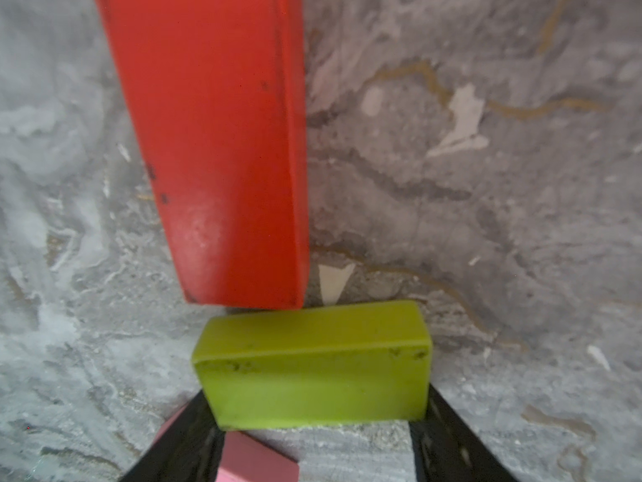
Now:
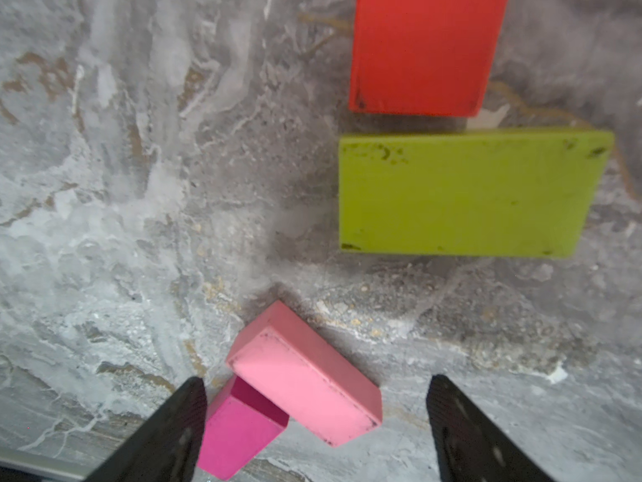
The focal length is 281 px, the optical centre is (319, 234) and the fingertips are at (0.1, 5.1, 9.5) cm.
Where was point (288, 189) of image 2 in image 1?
[171, 324]
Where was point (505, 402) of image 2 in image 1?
[411, 471]
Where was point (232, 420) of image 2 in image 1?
out of view
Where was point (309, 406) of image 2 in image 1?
out of view
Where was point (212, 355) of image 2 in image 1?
[142, 441]
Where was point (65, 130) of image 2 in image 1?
out of view
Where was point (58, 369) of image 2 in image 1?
[4, 453]
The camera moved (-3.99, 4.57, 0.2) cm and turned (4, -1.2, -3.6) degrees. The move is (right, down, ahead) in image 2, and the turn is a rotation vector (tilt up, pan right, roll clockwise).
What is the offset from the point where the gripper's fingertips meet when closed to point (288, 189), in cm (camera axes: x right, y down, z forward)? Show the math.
In image 1: (171, 324)
Lens distortion: small
With the camera's turn undone = (171, 324) rotated by (-4, 1.2, 3.6) degrees = (169, 335)
Shift in y = 335 - 189 = 146 px
Pixels from centre = 335 - 234 = 101 px
Depth = (focal length * move down - pixels from centre * move ahead) / shift = (281 * 4.57 - 101 * 0.2) / 146 = (1284.17 - 20.2) / 146 = 1263.97 / 146 = 8.7 cm
Right of the camera = (x - centre x) * depth / focal length = (288 - 319) * 8.7 / 281 = -1.0 cm
Down from the camera = (y - centre y) * depth / focal length = (189 - 234) * 8.7 / 281 = -1.4 cm
From the fingertips = (right, down, depth) - fingertips = (-1.0, -1.4, 8.7) - (0.1, 5.1, 9.5) = (-1.1, -6.5, -0.8) cm
Would the fingertips close on that exact spot? no
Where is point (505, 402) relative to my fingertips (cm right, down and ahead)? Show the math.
In image 1: (411, 471)
Lens distortion: small
With the camera's turn undone = (411, 471) rotated by (-4, 1.2, 3.6) degrees = (407, 515)
Shift in y = 515 - 402 = 113 px
Pixels from centre = 515 - 234 = 281 px
Depth = (focal length * move down - pixels from centre * move ahead) / shift = (281 * 4.57 - 281 * 0.2) / 113 = (1284.17 - 56.2) / 113 = 1227.97 / 113 = 10.9 cm
Right of the camera ≈ 7.3 cm
Down from the camera ≈ 6.2 cm
From the fingertips = (right, down, depth) - fingertips = (7.3, 6.2, 10.9) - (0.1, 5.1, 9.5) = (7.2, 1.1, 1.4) cm
Would the fingertips close on that exact spot? no
